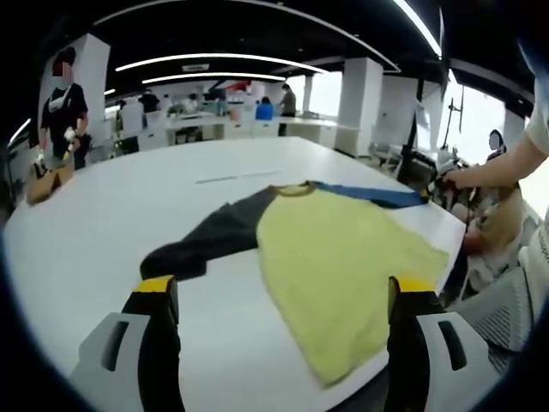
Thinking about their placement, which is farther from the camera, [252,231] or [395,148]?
[395,148]

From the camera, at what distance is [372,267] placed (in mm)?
266

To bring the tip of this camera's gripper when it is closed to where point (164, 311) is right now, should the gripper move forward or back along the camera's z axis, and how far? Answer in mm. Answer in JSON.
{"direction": "back", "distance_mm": 66}

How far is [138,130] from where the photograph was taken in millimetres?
1598

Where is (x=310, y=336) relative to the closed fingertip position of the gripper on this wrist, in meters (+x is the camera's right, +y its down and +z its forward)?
(0.035, 0.105, 0.044)

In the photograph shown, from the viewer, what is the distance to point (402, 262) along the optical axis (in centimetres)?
27.3

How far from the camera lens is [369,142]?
4082 millimetres

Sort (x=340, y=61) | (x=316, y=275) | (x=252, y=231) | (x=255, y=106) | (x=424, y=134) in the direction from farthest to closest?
(x=340, y=61), (x=255, y=106), (x=424, y=134), (x=252, y=231), (x=316, y=275)

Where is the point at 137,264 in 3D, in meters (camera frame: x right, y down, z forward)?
(-0.238, 0.103, 0.217)

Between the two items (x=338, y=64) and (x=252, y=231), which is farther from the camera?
(x=338, y=64)

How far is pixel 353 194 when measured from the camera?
19.58 inches

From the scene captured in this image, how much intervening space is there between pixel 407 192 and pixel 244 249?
60.6 centimetres

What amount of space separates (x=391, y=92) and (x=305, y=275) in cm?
559.3

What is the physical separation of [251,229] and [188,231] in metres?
0.124

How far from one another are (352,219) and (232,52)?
5537 millimetres

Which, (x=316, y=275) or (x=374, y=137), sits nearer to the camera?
(x=316, y=275)

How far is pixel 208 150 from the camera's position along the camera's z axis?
0.808 m

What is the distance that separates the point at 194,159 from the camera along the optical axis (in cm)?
68.6

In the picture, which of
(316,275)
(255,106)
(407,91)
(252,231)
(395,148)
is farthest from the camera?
(407,91)

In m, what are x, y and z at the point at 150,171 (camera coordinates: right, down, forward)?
(-0.502, -0.118, 0.557)

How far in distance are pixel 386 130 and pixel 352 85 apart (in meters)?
1.535

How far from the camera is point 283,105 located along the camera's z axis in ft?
14.630

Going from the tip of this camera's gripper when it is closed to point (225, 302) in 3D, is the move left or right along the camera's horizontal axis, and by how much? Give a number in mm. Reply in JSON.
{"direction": "left", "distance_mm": 70}

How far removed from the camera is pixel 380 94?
3.679m

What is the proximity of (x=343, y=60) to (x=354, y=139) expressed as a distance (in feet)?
7.936

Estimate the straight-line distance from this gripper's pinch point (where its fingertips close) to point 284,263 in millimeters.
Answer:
151

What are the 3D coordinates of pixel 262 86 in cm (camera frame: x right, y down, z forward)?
(-74.1, -432.4, 579.6)
